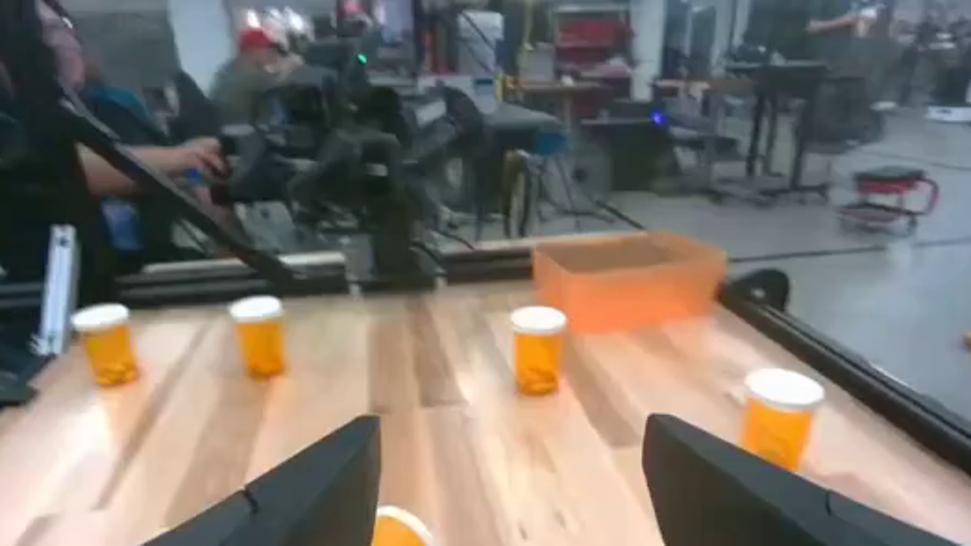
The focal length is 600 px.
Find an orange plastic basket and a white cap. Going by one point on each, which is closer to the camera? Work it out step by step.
Orange plastic basket: at (626, 282), depth: about 61.0 cm
White cap: at (781, 387), depth: about 39.0 cm
Comparison: 39.0 < 61.0
Closer to the camera: white cap
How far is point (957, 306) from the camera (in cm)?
290.3
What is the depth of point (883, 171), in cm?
412.7
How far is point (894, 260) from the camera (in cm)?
352.3
